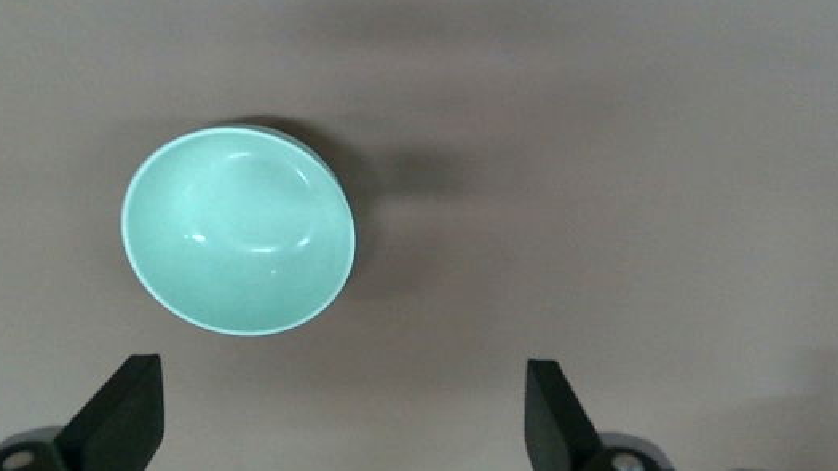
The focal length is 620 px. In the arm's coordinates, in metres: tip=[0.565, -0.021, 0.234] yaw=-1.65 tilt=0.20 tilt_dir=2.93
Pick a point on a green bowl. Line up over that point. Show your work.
Green bowl: at (240, 227)
Where the gripper would land: (378, 126)
Gap right in the image ≈ -0.093 m
Gap up in the image ≈ -0.068 m
Image right, in the arm's axes = (cos(yaw), sin(yaw)) = (cos(-1.65), sin(-1.65)) = (-0.079, -0.997)
Image up, in the arm's axes = (-sin(yaw), cos(yaw)) = (0.997, -0.079)
Move = gap right · image right + gap up · image up = -0.093 · (-0.079, -0.997) + (-0.068) · (0.997, -0.079) = (-0.060, 0.098) m
New position = tip + move = (0.565, -0.021) + (-0.060, 0.098) = (0.505, 0.077) m
Distance to move = √((-0.060)² + 0.098²) = 0.115 m
Lined up before moving (within 0.02 m)? 0.115 ≥ 0.02, so no
